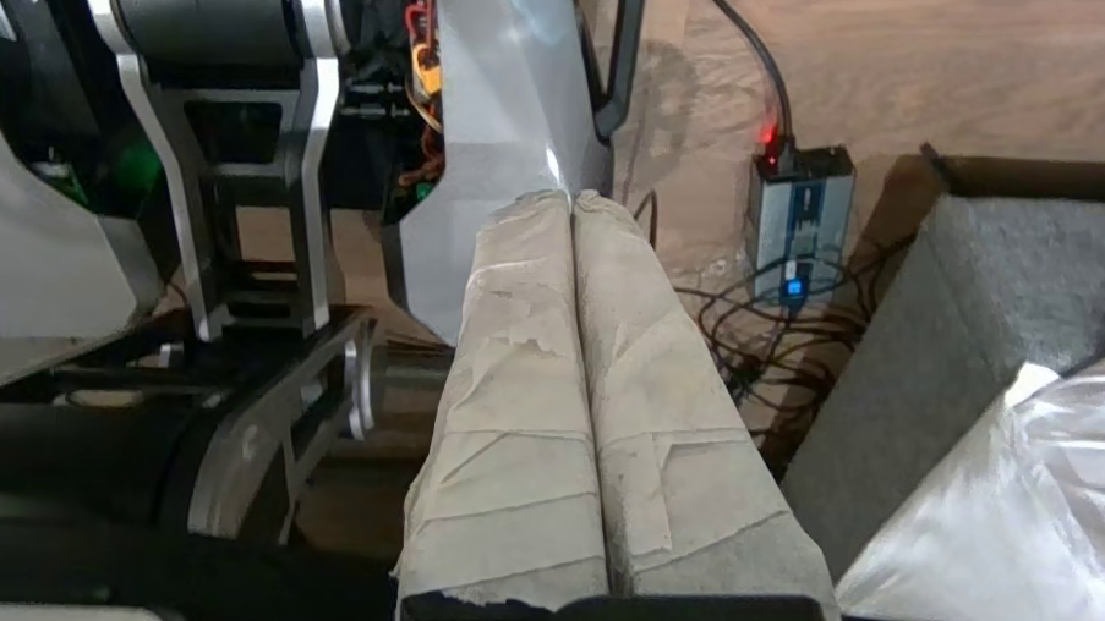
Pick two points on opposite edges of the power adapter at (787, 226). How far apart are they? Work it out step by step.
True size ≈ 10.8 cm
Opposite edges: (746, 224), (845, 231)
Size in the image = √((845 − 746)² + (231 − 224)²) = 99 px
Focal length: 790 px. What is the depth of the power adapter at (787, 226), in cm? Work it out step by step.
Depth = focal length × true size / size in the image = 790 × 10.8 / 99 = 86.2 cm
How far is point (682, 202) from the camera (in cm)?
89.0
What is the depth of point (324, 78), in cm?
57.4
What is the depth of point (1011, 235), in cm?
72.6
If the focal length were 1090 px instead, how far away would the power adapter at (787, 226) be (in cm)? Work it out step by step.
Depth = focal length × true size / size in the image = 1090 × 10.8 / 99 = 118.9 cm
